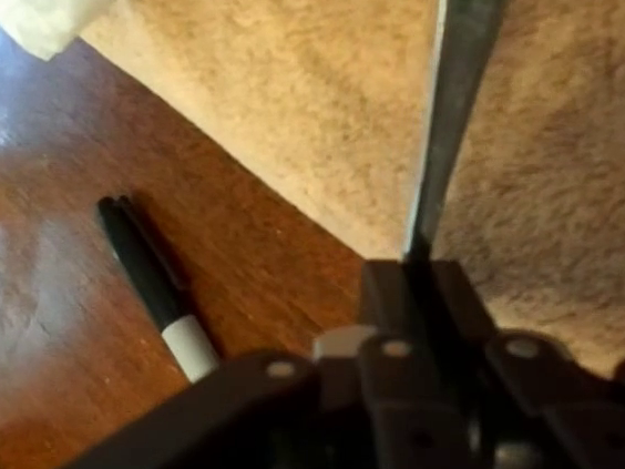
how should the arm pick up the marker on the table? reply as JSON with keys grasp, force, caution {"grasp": "close the jaws across the middle of the barrel, perpendicular to its length", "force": "light to moderate", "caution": "empty the gripper first, and don't let the marker roll"}
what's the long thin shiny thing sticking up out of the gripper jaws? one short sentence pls It's a slim metal strip that looks like the handle of a utensil.
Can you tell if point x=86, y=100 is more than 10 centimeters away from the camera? Yes.
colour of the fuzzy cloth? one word Tan
